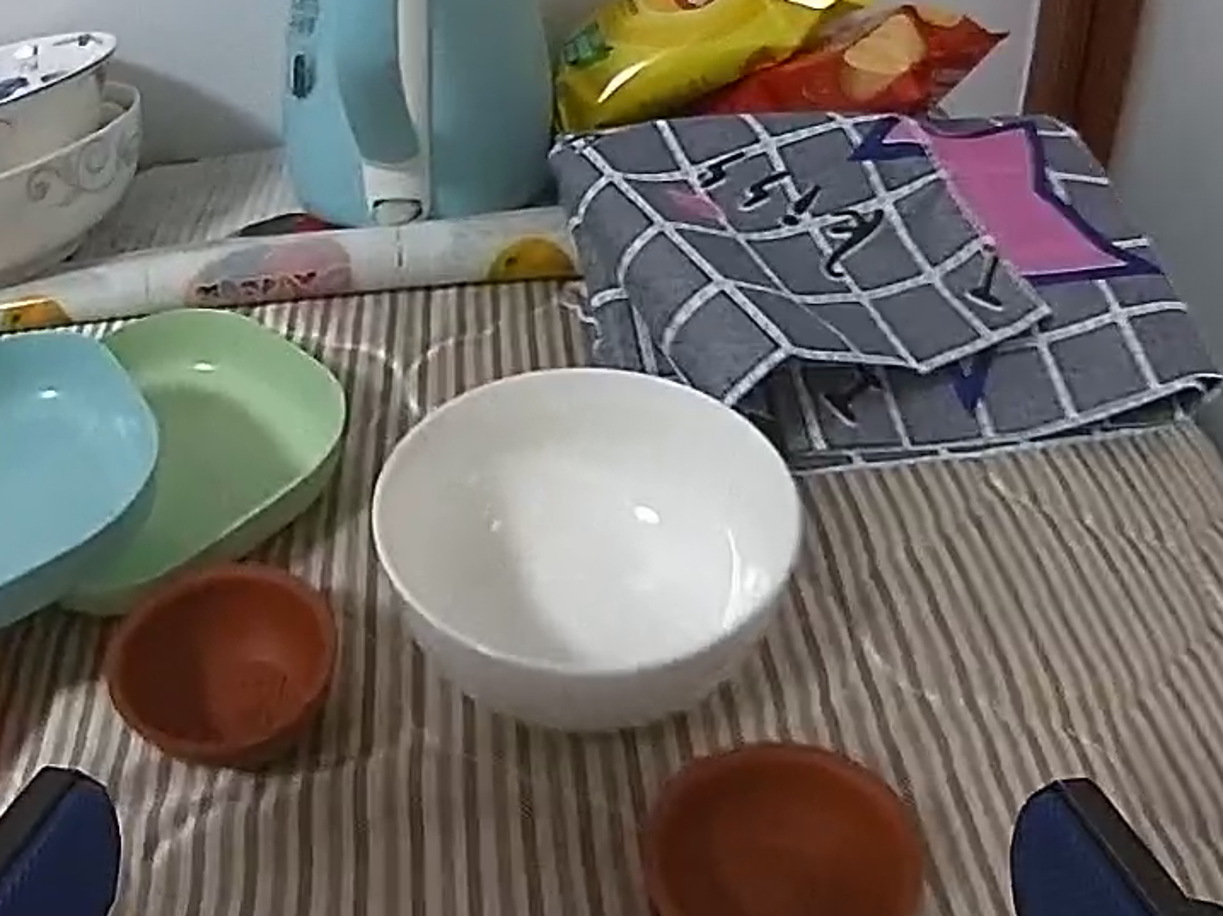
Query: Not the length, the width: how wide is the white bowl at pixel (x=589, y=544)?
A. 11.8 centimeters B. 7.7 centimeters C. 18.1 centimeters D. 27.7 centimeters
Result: A
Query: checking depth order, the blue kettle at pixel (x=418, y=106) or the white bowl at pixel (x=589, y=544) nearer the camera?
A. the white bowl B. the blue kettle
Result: A
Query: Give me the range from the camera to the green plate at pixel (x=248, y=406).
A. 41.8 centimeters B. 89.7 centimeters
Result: A
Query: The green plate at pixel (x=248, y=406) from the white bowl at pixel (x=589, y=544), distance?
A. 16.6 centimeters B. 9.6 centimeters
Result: A
